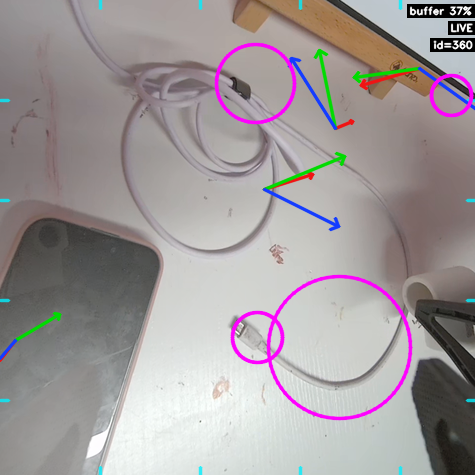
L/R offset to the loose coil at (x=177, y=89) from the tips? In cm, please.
Left 5.3 cm.
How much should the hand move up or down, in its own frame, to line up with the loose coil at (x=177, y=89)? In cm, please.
Up 4.3 cm.
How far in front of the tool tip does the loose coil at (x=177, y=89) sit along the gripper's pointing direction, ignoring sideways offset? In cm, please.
16.3 cm.
